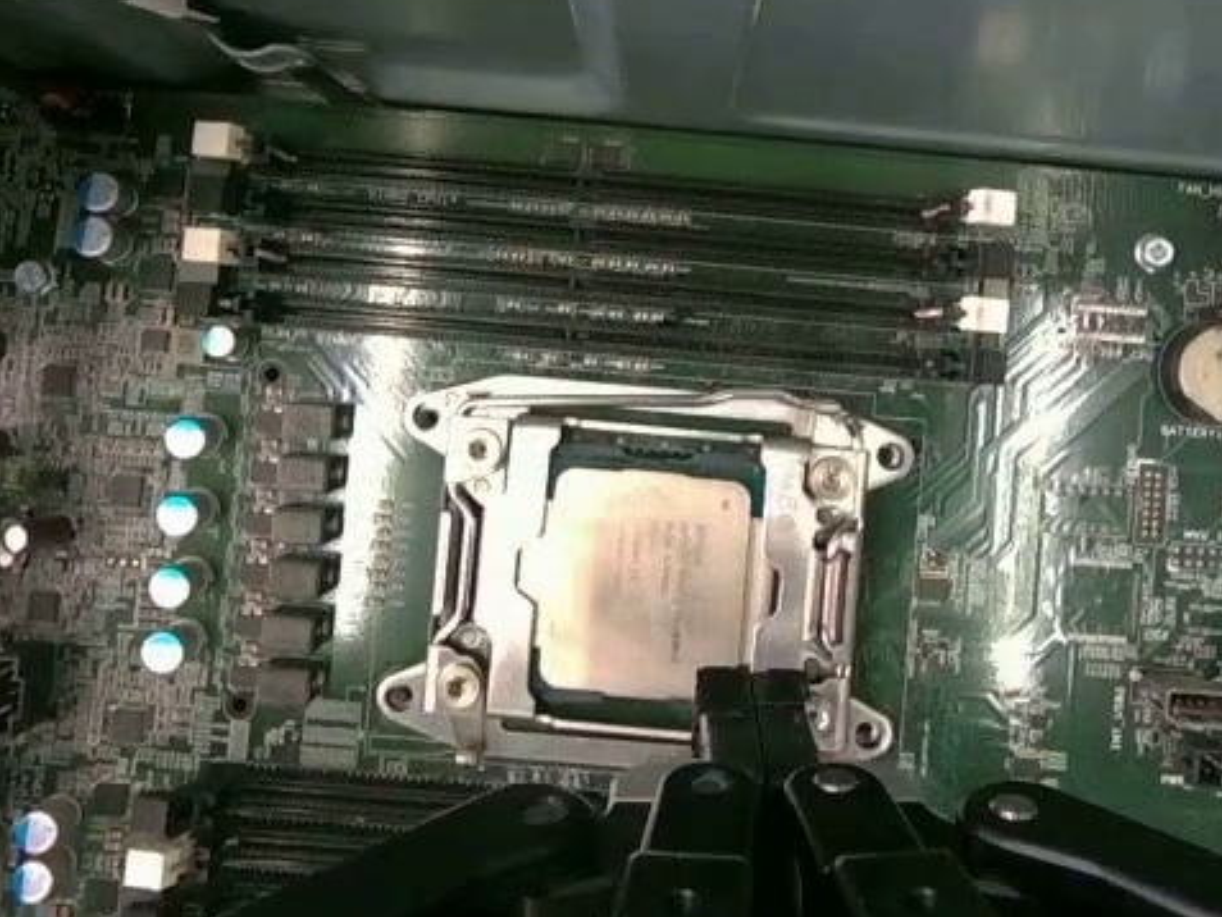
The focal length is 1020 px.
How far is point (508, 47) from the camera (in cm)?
18.2
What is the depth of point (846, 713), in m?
0.200
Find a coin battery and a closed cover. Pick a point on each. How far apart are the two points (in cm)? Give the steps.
Coin battery: pixel (1218, 370), depth ≈ 20.3 cm
Closed cover: pixel (844, 582), depth ≈ 19.9 cm
Difference in the image plane ≈ 8.7 cm
Depth difference = 20.3 - 19.9 = 0.4 cm
Straight-line distance = sqrt(difference in the image plane^2 + depth difference^2) = sqrt(8.7^2 + 0.4^2) = 8.7 cm
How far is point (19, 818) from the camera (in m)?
0.198
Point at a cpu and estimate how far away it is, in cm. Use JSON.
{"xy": [644, 567], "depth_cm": 19.6}
